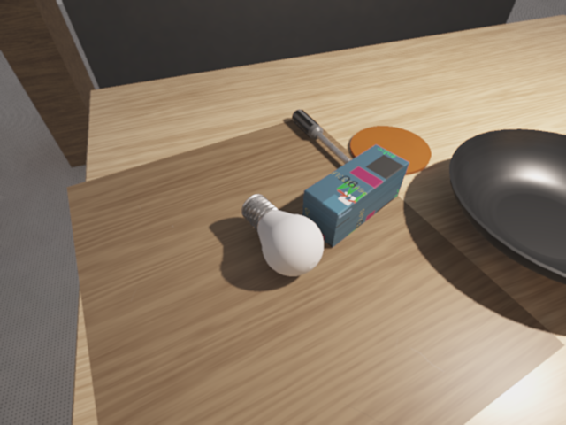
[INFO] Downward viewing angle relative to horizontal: 47 deg
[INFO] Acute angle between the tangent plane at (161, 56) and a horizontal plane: 90 deg
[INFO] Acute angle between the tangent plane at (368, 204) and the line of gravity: 0 deg
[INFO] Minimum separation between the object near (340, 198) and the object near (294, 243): 12mm
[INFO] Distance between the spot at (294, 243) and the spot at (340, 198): 61mm
